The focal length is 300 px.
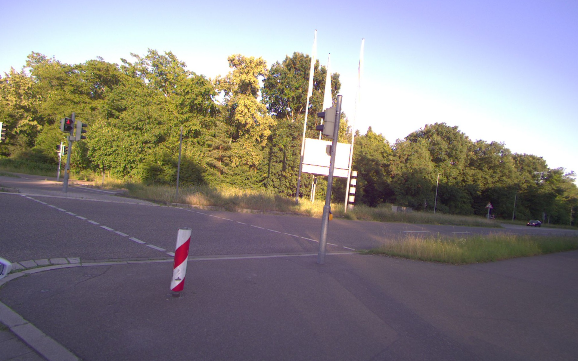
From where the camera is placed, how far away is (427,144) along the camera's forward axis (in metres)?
68.4

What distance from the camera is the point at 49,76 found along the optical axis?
3712 cm

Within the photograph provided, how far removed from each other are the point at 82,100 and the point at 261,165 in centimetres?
2447

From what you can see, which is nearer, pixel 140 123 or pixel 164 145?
pixel 140 123

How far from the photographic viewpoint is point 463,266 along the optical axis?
7.86m

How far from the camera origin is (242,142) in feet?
136

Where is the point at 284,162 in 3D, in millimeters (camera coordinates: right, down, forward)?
(-800, -3389, 40499)

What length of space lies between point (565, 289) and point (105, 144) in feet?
122

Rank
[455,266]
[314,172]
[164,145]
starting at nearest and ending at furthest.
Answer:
[455,266] → [314,172] → [164,145]

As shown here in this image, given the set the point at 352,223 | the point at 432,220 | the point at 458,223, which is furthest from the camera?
the point at 458,223

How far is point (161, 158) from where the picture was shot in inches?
1382

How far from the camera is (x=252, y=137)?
4124cm

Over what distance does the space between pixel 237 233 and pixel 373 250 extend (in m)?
3.95

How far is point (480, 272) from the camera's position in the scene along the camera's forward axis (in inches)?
289

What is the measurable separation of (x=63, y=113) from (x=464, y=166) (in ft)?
275

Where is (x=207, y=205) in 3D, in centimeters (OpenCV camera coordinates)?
(-390, 74, 1408)

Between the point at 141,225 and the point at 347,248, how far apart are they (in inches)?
229

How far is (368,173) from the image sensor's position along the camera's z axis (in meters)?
66.0

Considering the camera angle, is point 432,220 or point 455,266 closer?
point 455,266

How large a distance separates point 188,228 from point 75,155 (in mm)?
32819

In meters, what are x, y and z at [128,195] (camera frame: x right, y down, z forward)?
(-8.05, 0.34, 14.82)

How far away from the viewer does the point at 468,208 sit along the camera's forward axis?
73.3 meters

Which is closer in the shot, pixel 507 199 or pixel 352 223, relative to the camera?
pixel 352 223
